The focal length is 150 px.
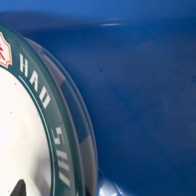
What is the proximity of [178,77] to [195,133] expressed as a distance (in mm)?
31

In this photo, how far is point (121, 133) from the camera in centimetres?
11.2

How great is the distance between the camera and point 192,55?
0.340 feet

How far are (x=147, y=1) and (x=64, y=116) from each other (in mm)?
73

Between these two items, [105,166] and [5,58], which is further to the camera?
[105,166]

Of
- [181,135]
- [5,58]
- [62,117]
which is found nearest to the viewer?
[62,117]

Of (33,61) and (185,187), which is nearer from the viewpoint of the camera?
(33,61)

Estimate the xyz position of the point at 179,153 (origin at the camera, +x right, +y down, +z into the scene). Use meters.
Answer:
(0.046, 0.031, 0.106)

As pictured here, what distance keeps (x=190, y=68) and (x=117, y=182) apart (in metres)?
0.081

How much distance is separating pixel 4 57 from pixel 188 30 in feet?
0.360

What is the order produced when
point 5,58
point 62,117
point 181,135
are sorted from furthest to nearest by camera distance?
1. point 181,135
2. point 5,58
3. point 62,117

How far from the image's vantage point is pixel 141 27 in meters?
0.106

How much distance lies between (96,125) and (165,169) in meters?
0.048

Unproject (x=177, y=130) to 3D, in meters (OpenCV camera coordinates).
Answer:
(0.044, 0.019, 0.106)

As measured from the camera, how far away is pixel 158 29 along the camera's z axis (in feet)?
0.344

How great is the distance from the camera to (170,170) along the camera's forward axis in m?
0.107

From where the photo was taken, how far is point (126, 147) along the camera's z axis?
0.112 metres

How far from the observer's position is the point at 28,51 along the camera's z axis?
0.070 m

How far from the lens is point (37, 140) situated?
0.098m

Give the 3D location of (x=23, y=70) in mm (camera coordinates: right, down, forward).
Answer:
(-44, -16, 80)

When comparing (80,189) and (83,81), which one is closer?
(80,189)

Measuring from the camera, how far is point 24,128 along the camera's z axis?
100 millimetres

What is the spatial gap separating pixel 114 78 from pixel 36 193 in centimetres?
9.8
